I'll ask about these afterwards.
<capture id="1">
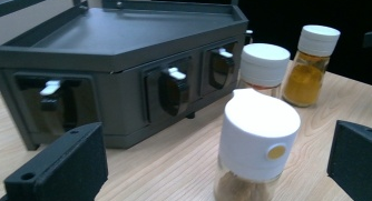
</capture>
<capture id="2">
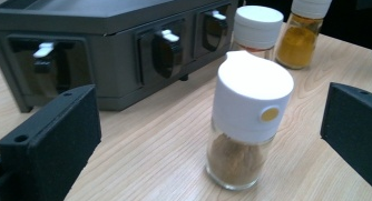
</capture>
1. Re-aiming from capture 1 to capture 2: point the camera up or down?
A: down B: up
A: down
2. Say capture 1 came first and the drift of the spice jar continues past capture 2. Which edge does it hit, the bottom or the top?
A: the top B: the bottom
A: the top
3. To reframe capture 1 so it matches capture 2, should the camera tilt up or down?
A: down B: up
A: down
